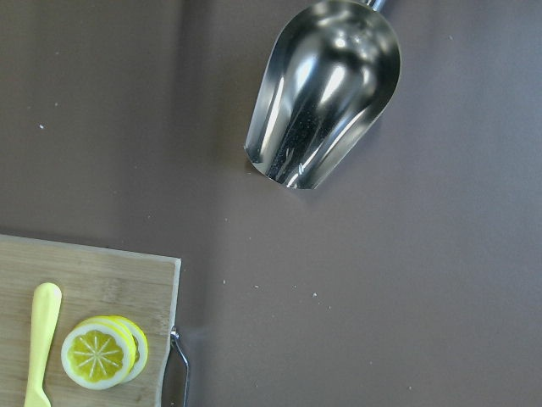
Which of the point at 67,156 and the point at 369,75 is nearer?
the point at 369,75

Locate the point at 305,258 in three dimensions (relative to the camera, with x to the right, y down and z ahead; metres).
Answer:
(0.029, 0.049, 0.345)

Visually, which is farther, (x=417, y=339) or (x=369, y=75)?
(x=417, y=339)

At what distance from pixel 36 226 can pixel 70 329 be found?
9.4cm

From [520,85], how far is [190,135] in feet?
0.935

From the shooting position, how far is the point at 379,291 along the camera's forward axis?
1.137 feet

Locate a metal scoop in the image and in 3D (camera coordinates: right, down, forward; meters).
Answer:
(326,89), at (0.043, -0.090, 0.311)

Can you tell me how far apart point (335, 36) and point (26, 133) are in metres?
0.272

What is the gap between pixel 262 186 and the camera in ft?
1.116

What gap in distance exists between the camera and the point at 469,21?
329 millimetres

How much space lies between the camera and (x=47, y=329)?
1.072 feet

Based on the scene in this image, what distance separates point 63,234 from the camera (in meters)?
0.344

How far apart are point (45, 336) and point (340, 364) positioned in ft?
0.837

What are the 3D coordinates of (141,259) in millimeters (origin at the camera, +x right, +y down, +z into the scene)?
(-110, 49, 331)

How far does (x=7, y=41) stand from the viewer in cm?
33.2

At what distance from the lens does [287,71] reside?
11.95 inches

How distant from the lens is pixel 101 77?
334 millimetres
